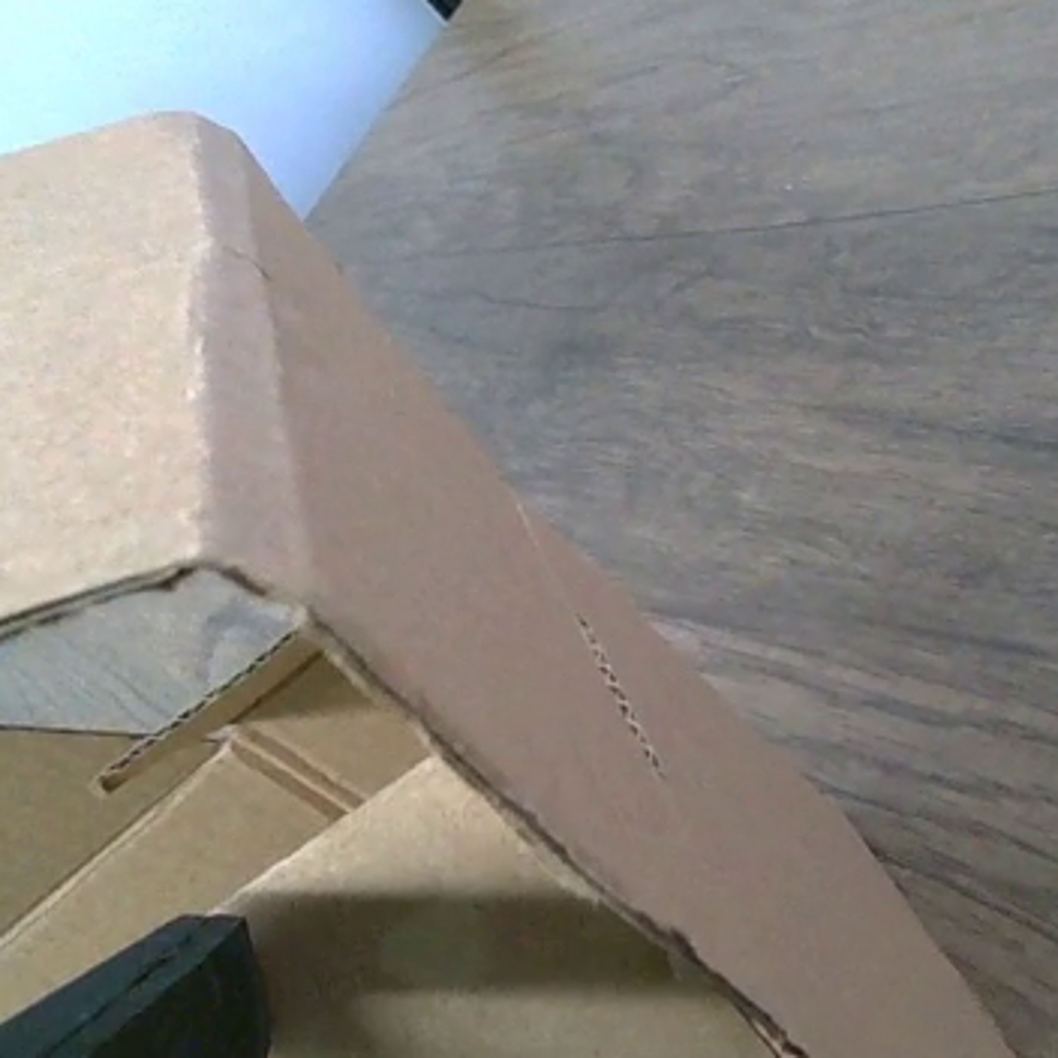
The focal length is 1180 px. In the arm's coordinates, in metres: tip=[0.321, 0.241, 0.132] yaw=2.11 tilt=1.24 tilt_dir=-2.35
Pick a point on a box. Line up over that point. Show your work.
Box: at (617, 1023)
Where the gripper would land: (695, 988)
Error right in the picture ≈ -0.005 m
Error up in the picture ≈ -0.003 m
Picture right, in the arm's axes = (cos(yaw), sin(yaw)) = (cos(2.11), sin(2.11)) = (-0.513, 0.858)
Picture up, in the arm's axes = (-sin(yaw), cos(yaw)) = (-0.858, -0.513)
Move = error right × picture right + error up × picture up = -0.005 × (-0.513, 0.858) + (-0.003) × (-0.858, -0.513) = (0.005, -0.003) m
Goal = tip + move = (0.321, 0.241) + (0.005, -0.003) = (0.326, 0.238) m
Distance to move = √(0.005² + (-0.003)²) = 0.006 m
Lined up already (within 0.02 m)? 0.006 < 0.02, so yes
